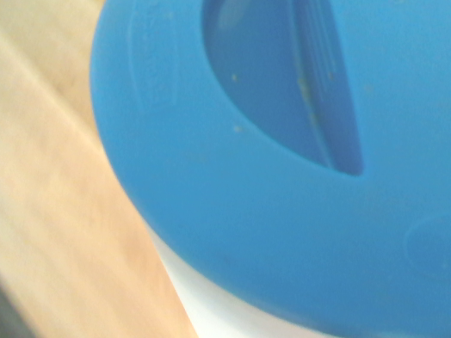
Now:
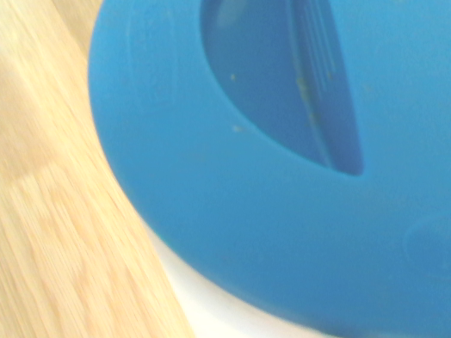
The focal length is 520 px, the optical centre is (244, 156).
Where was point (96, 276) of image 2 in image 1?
out of view
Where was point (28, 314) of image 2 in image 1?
out of view
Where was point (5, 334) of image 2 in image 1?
out of view
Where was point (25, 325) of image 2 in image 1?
out of view
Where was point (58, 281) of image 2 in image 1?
out of view
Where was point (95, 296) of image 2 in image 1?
out of view
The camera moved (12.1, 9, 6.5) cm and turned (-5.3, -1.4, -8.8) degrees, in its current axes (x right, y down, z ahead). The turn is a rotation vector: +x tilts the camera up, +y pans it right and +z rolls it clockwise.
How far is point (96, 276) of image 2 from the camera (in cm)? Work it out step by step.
Same point in image 1: out of view, so can't triangulate
Estimated depth: about 37.9 cm
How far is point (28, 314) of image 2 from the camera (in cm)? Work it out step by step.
Same point in image 1: out of view, so can't triangulate
Estimated depth: about 37.4 cm
